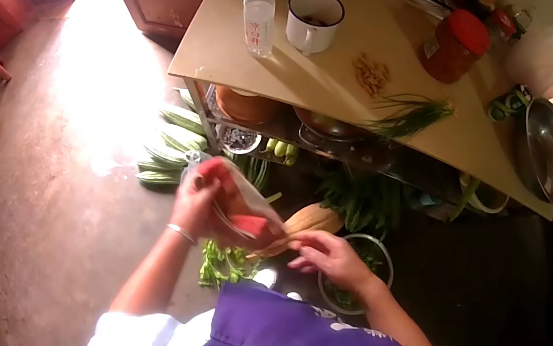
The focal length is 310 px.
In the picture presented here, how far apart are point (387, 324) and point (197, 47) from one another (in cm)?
71.3

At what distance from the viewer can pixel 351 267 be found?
1.455 ft

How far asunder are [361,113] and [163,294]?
570 mm

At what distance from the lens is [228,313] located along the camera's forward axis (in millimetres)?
288

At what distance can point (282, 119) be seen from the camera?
1062 millimetres

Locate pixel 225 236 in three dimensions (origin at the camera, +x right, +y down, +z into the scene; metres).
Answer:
(-0.090, 0.111, 0.523)

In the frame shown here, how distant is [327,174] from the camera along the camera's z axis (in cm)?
135.5

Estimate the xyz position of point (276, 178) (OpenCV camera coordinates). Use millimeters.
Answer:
(-2, 29, 1493)

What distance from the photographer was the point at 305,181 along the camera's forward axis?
1604 millimetres

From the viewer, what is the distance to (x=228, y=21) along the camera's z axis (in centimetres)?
72.1

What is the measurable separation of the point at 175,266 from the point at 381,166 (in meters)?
0.79

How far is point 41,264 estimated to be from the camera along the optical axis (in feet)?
4.06

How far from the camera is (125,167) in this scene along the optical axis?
1400mm

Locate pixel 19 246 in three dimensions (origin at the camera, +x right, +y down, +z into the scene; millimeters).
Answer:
(-1456, 373, 1236)

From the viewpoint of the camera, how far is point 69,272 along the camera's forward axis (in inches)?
50.08

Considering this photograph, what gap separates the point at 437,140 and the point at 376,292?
0.47m
